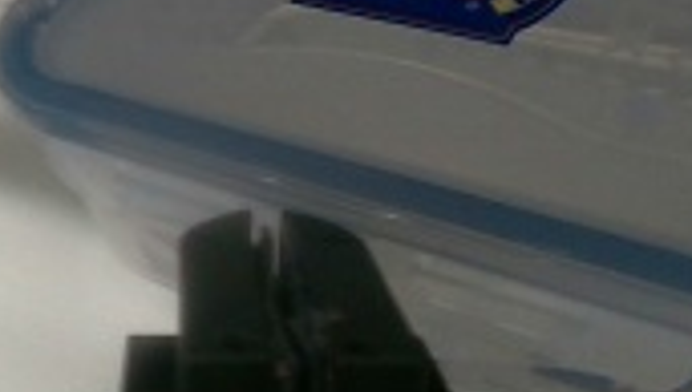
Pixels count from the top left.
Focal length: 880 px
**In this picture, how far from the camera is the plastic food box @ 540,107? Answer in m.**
0.107 meters

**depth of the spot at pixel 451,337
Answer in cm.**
10.3 centimeters

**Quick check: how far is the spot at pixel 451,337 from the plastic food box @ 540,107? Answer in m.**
0.028 meters

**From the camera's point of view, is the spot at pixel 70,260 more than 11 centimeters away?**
Yes

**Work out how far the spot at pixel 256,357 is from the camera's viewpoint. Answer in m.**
0.073 meters

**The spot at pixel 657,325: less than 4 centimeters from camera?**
No

